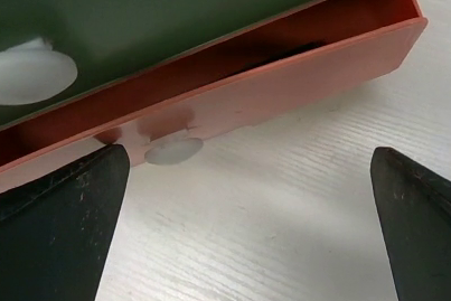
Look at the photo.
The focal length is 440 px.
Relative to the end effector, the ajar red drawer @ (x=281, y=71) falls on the right.
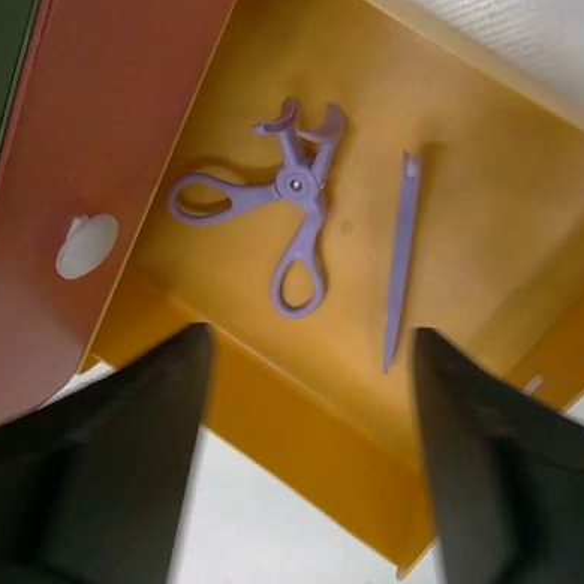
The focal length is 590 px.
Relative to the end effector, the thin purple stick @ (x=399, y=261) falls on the right.
